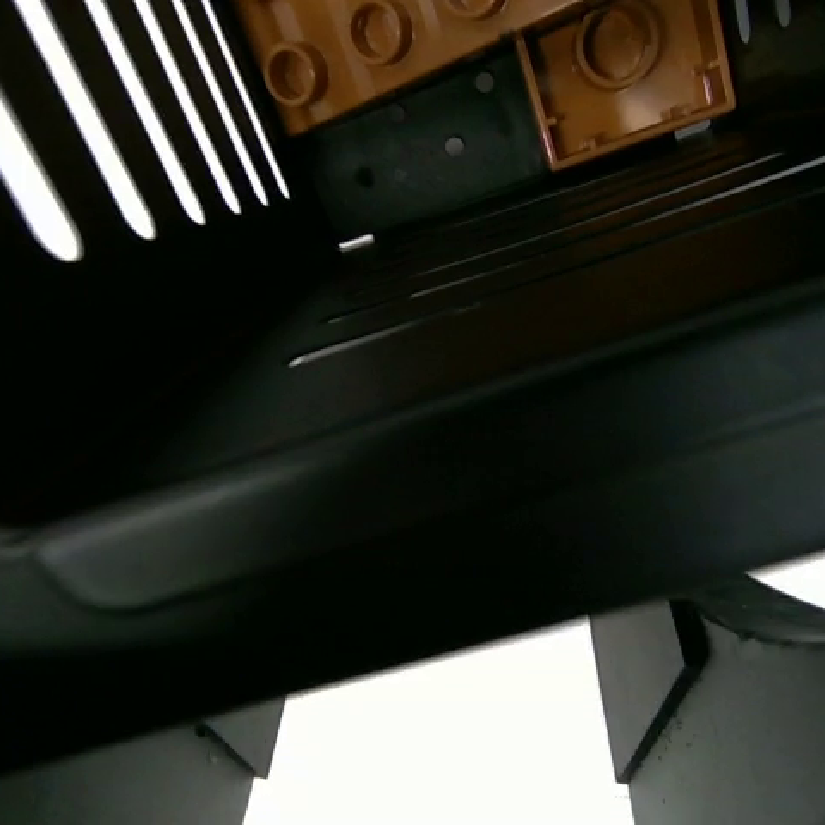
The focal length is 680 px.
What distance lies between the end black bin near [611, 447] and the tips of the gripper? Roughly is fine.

about 11 centimetres

